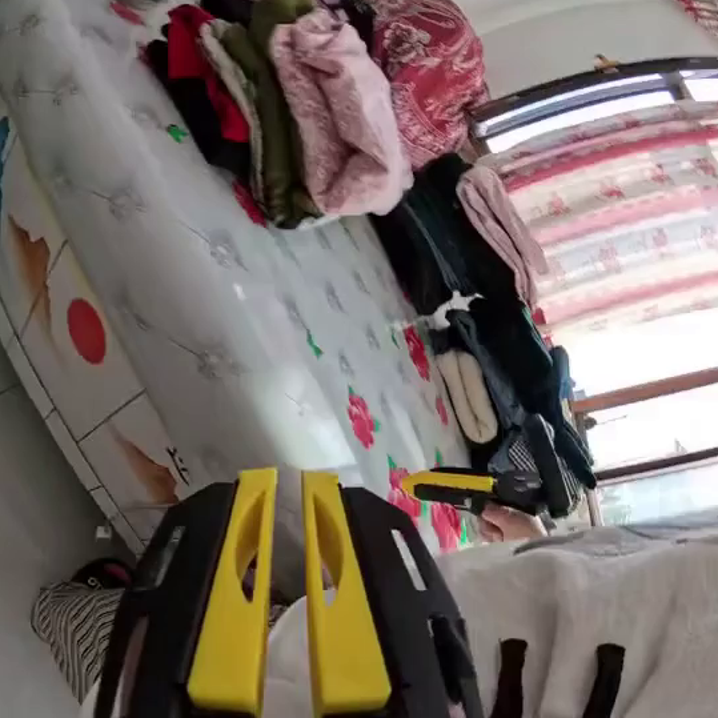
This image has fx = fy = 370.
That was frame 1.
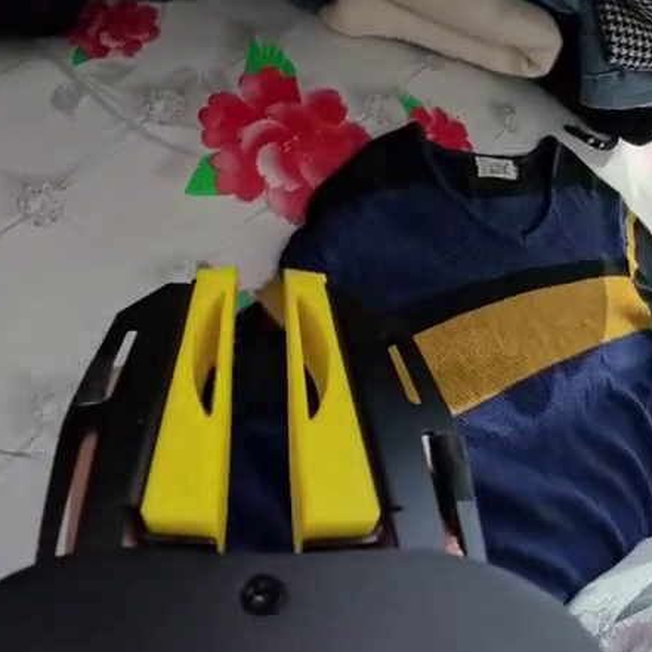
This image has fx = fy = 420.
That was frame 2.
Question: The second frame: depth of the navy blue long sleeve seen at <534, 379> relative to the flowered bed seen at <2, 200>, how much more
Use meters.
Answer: 0.20

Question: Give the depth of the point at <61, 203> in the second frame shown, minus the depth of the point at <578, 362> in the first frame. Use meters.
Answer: -2.67

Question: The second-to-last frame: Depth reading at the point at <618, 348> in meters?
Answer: 2.80

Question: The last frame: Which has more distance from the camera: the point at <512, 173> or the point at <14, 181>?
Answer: point at <512, 173>

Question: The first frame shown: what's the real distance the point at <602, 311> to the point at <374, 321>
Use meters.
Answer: 2.37

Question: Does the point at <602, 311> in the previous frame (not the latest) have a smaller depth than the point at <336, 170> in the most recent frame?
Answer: no

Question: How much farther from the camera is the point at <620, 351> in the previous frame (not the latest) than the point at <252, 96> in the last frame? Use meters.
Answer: 2.43

